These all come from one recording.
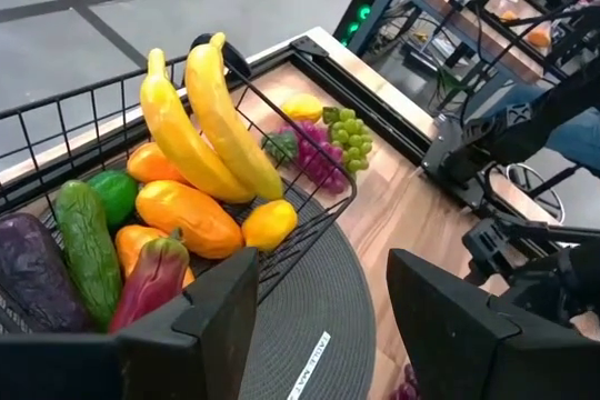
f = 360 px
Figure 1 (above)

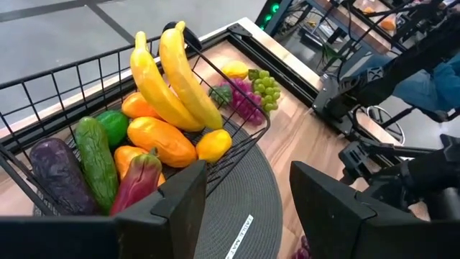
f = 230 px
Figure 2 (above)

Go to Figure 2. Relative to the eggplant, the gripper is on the right.
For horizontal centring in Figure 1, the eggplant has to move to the right.
